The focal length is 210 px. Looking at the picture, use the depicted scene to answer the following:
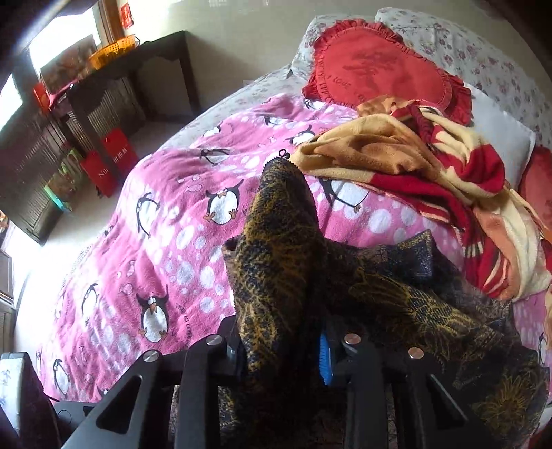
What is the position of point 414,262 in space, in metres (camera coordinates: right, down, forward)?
(0.099, 0.013, 0.132)

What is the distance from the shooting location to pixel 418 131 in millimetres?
188

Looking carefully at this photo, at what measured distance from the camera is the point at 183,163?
0.24m

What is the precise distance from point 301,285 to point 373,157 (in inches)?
5.57

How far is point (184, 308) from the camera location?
0.576 feet

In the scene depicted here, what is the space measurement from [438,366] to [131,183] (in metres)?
0.36

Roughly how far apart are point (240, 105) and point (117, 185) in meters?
1.15

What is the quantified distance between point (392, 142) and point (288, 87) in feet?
1.55

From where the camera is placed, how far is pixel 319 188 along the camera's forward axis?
183 mm

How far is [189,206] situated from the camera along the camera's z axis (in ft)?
0.67

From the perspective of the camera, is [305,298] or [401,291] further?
[401,291]

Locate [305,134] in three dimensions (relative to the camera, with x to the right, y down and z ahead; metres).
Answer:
(0.036, -0.144, 0.249)

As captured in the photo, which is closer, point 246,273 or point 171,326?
point 246,273

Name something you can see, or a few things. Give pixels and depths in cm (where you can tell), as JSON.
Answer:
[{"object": "garment", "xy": [276, 248], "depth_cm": 8.4}, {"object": "penguin blanket", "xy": [155, 242], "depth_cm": 20.3}, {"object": "red heart-shaped cushion", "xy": [375, 68]}, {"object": "dark table", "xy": [127, 62]}]

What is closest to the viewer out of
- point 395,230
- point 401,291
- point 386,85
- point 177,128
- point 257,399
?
point 257,399

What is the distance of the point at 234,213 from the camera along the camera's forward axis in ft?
0.62

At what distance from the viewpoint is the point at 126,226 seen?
241 millimetres

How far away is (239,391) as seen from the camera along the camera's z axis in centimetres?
6.8
